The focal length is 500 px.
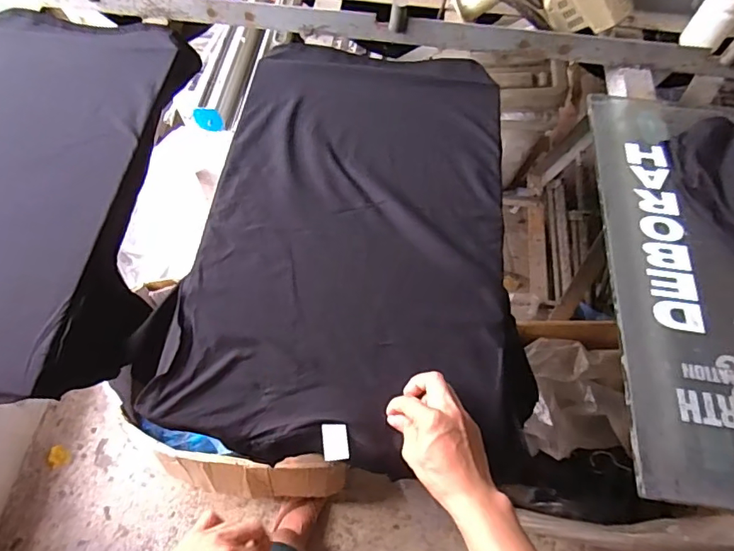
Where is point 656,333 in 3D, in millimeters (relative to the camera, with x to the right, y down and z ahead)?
(355, 72, 651)

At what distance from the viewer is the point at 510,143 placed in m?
1.541

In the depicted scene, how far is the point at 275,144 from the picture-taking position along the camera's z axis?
2.450 ft

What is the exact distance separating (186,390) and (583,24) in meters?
0.857

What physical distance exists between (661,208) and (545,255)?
0.830 metres

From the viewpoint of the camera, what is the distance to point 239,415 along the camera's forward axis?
56.1 centimetres

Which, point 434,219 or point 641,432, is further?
point 434,219

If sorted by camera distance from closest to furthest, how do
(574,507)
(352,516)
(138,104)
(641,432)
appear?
(641,432) → (138,104) → (574,507) → (352,516)

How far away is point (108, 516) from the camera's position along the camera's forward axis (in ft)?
4.121

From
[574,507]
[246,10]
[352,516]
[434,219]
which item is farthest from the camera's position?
[352,516]

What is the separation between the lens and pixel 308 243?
2.192 feet

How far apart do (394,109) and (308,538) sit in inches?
41.44

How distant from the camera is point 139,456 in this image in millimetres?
1316

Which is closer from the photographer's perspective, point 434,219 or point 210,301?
point 210,301

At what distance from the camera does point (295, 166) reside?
2.396 feet

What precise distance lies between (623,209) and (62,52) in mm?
936

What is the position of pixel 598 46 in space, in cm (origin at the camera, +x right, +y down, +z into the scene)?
(38.1, -38.1, 86.7)

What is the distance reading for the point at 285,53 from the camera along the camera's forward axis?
2.738ft

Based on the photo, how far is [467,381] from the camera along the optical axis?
0.596 m

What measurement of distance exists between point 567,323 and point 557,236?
1.394 ft

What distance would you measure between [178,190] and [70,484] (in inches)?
34.32

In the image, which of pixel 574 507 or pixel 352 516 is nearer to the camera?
pixel 574 507

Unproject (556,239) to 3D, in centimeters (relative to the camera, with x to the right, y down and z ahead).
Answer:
(55.4, -10.7, 153.3)
